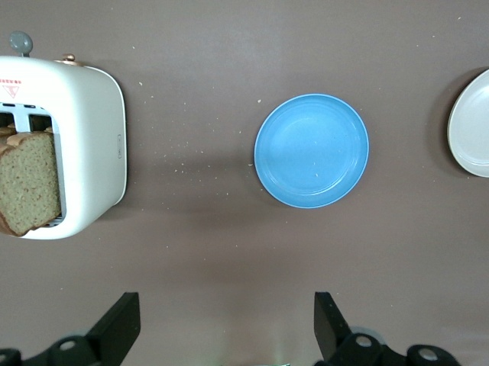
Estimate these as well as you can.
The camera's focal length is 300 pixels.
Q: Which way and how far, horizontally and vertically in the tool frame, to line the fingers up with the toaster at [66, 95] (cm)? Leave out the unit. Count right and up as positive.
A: -19.5, 15.0
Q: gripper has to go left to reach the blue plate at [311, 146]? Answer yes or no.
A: No
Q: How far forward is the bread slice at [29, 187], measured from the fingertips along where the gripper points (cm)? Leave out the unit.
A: 16.7
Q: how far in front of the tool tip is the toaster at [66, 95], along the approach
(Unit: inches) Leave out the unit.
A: 7.2
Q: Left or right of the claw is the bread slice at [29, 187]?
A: left
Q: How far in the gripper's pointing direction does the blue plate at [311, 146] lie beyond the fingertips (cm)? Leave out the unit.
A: 36.6
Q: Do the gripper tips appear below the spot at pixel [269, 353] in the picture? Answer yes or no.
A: No
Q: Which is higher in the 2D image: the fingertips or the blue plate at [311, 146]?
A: The blue plate at [311, 146]
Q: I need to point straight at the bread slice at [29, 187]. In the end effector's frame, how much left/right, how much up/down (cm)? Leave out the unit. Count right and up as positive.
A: -23.3, 4.7
